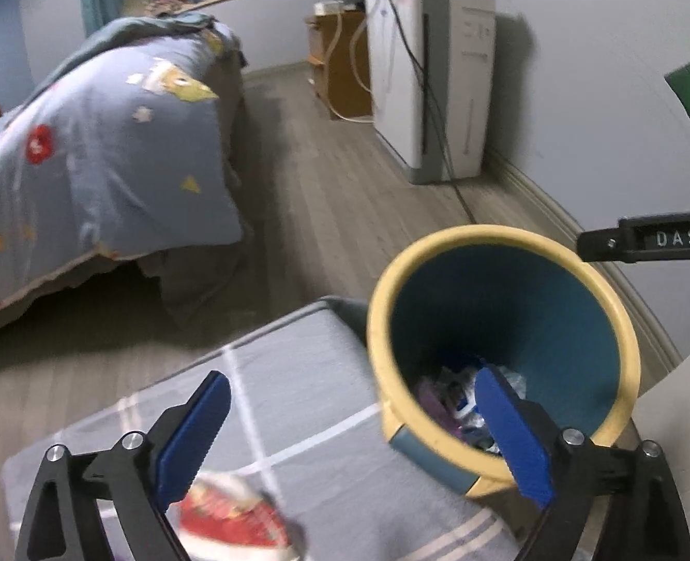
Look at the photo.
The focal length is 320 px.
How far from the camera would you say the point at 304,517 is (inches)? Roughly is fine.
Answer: 7
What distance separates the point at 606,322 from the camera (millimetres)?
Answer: 237
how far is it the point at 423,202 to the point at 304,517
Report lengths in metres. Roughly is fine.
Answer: 0.76
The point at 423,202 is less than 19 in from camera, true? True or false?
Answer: False
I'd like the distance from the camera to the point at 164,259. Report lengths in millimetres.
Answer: 519
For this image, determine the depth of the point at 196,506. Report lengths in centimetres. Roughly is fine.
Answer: 17
